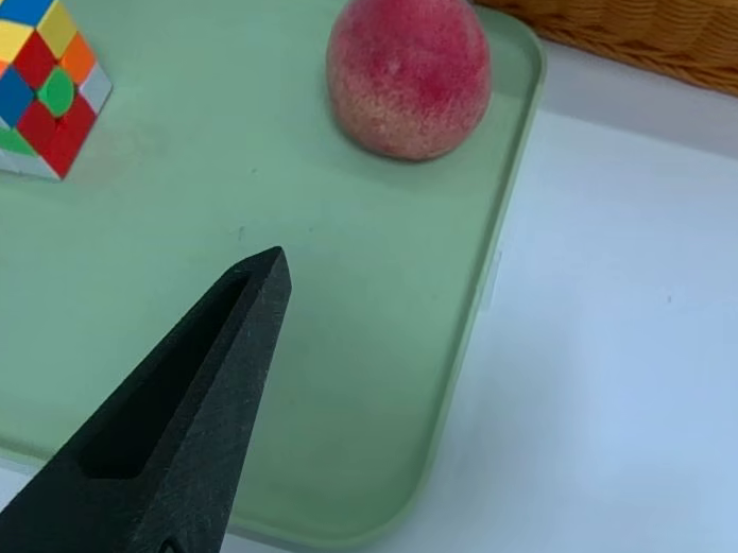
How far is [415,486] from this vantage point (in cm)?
25.4

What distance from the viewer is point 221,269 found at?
30.6 cm

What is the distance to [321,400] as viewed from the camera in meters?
0.276

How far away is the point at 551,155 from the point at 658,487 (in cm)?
16.0

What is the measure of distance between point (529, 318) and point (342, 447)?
0.305 feet

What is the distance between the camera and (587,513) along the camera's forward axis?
0.817 feet

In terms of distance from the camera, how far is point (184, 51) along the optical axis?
0.360 m

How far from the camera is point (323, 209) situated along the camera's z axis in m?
0.315

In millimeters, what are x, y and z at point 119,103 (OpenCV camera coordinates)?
(-114, -80, 348)

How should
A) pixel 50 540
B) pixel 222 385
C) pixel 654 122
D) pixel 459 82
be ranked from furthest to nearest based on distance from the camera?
1. pixel 654 122
2. pixel 459 82
3. pixel 222 385
4. pixel 50 540

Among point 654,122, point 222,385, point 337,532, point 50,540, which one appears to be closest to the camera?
point 50,540

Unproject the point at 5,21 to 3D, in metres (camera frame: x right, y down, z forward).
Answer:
(-0.137, -0.098, 0.296)

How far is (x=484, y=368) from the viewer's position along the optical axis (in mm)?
278

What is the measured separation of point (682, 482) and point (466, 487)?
0.085m

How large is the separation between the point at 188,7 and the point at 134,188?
10.8 centimetres

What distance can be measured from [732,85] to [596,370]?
17.1 cm

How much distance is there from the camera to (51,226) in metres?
0.321

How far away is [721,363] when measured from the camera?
27.0 cm

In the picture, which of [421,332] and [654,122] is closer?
[421,332]

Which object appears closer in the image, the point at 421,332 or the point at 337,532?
the point at 337,532

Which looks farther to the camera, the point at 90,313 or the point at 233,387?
the point at 90,313

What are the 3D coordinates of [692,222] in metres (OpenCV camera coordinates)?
(0.151, -0.026, 0.302)
